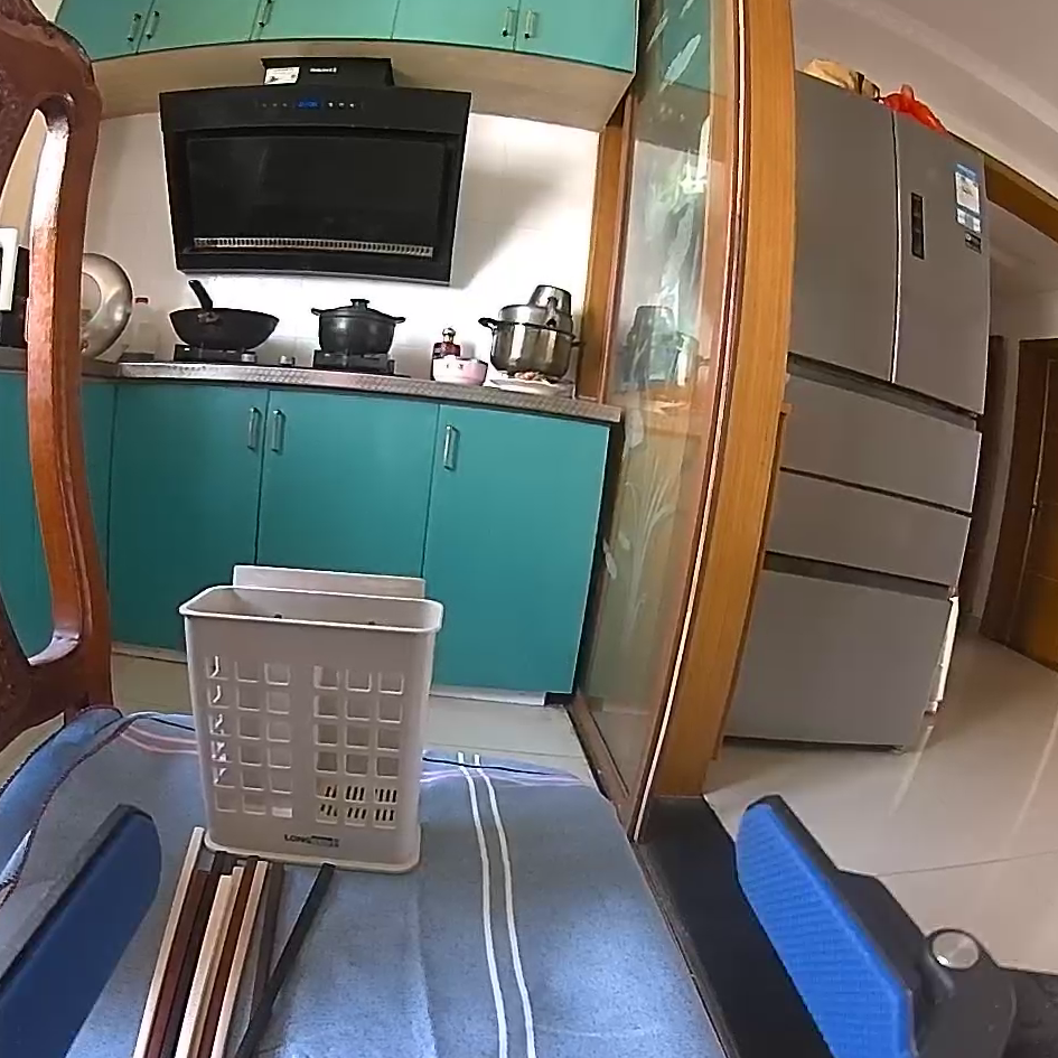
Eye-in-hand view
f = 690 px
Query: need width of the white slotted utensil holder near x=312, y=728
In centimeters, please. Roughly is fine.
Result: 13 centimeters.
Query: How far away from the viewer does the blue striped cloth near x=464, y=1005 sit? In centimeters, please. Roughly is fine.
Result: 29 centimeters.
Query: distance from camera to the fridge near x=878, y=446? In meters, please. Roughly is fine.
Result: 1.49 meters.
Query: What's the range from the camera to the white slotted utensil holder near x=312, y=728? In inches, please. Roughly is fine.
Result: 15 inches.
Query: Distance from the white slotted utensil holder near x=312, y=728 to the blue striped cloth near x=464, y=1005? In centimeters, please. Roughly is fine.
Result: 17 centimeters.
